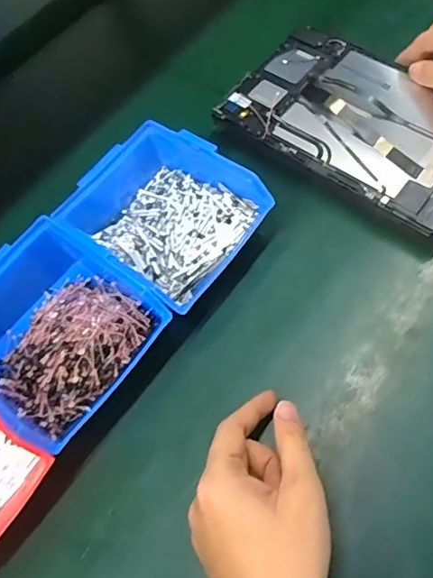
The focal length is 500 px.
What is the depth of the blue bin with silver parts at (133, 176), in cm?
42.4
